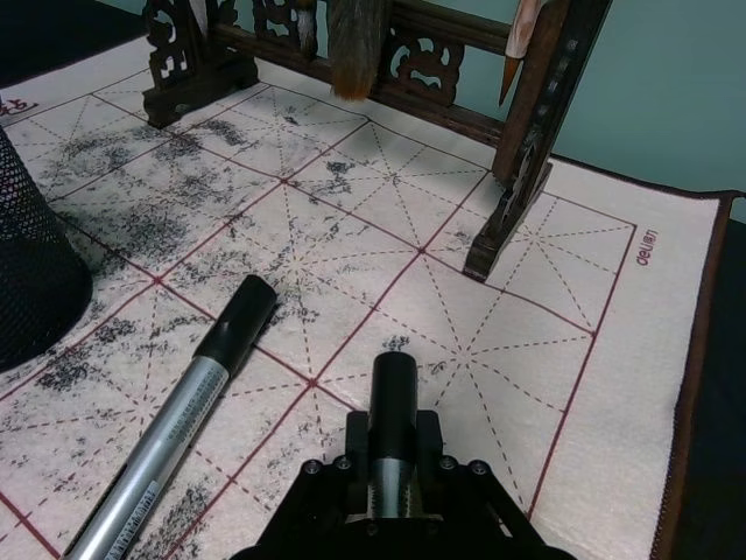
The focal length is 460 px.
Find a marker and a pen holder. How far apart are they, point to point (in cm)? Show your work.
Marker: at (110, 530), depth ≈ 14.9 cm
Pen holder: at (44, 279), depth ≈ 19.9 cm
Gap in the image plane ≈ 10.0 cm
Depth gap = 19.9 - 14.9 = 5.0 cm
Straight-line distance = sqrt(gap in the image plane^2 + depth gap^2) = sqrt(10.0^2 + 5.0^2) = 11.2 cm
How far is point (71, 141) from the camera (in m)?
0.314
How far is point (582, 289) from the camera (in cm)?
24.7
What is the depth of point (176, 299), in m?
0.229
